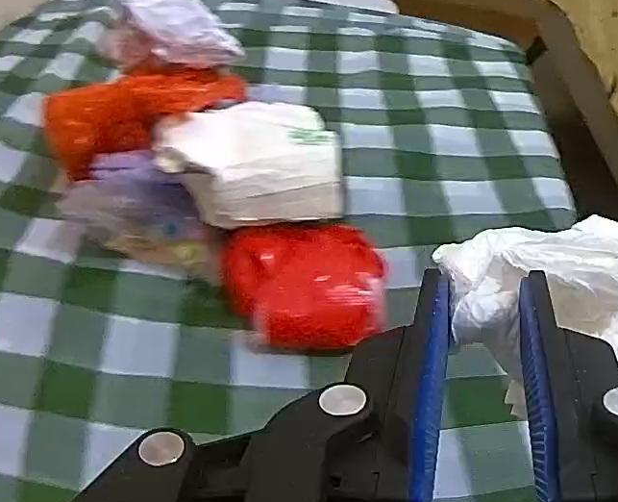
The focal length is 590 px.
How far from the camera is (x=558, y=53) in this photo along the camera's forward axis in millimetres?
981

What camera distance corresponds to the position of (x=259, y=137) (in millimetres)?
282

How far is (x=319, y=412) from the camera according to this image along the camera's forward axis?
0.266ft

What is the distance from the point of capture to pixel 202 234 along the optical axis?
292mm

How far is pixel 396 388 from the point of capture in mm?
86

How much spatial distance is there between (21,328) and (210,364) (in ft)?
0.312

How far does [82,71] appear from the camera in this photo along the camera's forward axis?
423 millimetres

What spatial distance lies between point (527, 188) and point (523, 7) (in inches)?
54.05

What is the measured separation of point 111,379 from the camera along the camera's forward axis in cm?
25.1

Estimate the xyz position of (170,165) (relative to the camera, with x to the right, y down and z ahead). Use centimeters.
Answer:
(-6.5, -3.6, 26.6)

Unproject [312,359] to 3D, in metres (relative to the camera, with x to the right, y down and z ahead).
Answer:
(0.000, 0.049, 0.271)

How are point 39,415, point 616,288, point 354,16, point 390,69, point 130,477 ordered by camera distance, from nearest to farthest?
point 130,477 < point 616,288 < point 39,415 < point 390,69 < point 354,16

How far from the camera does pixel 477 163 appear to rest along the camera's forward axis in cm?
37.7

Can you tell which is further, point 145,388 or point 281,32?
point 281,32

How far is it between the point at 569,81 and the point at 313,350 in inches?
33.54

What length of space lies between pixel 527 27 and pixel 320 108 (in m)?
1.277

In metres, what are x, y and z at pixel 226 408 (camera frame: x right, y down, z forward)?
(-0.038, 0.067, 0.249)

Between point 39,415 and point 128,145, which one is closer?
point 39,415

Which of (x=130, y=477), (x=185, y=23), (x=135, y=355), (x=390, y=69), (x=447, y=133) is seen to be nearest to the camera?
(x=130, y=477)

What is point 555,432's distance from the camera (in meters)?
0.075

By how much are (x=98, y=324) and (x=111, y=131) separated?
96 millimetres

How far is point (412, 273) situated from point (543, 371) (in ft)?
0.727

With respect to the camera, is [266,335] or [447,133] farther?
[447,133]
